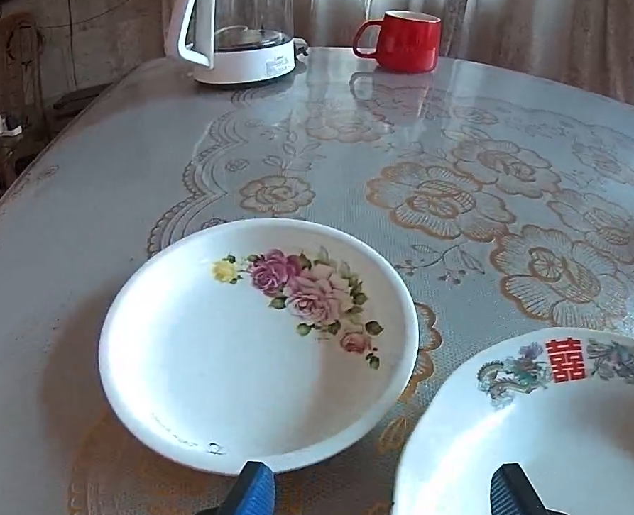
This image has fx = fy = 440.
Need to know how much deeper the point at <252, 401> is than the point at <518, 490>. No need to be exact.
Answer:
11 centimetres
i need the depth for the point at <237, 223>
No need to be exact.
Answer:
25 centimetres
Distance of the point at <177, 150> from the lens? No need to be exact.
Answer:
39 centimetres
